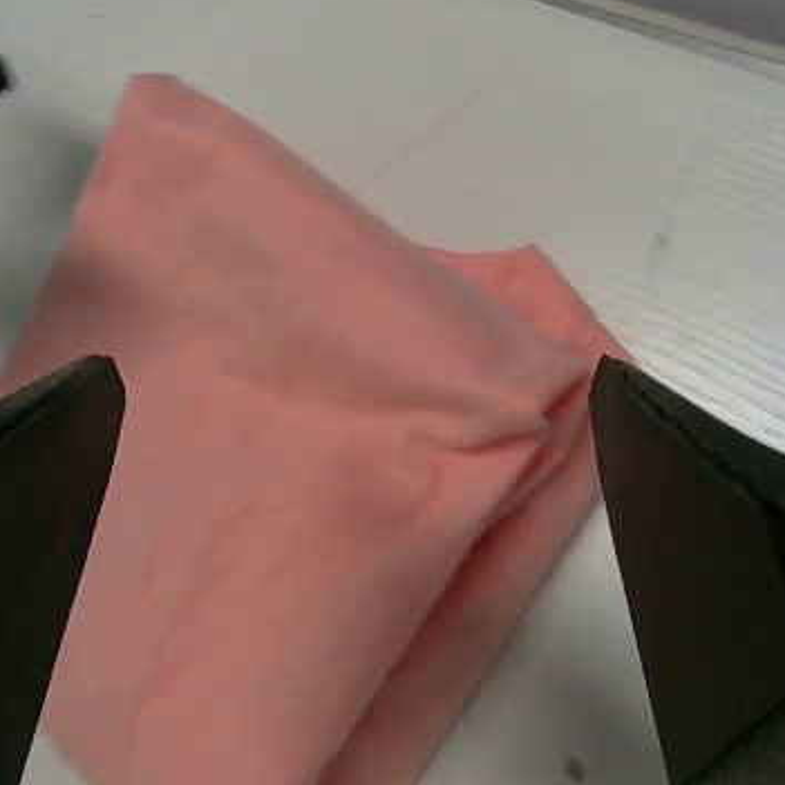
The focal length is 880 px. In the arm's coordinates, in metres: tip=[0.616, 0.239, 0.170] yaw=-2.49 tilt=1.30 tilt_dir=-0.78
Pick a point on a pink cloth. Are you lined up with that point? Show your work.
Pink cloth: at (354, 475)
Going straight down, the gripper lands at: (570, 492)
Error right in the image ≈ -0.061 m
Error up in the image ≈ 0.005 m
Image right, in the arm's axes = (cos(yaw), sin(yaw)) = (cos(-2.49), sin(-2.49)) = (-0.795, -0.606)
Image up, in the arm's axes = (-sin(yaw), cos(yaw)) = (0.606, -0.795)
Move = error right × image right + error up × image up = -0.061 × (-0.795, -0.606) + 0.005 × (0.606, -0.795) = (0.052, 0.033) m
Goal = tip + move = (0.616, 0.239) + (0.052, 0.033) = (0.668, 0.272) m
Length of the move = √(0.052² + 0.033²) = 0.062 m
Lined up (within 0.02 m)? 0.062 ≥ 0.02, so no
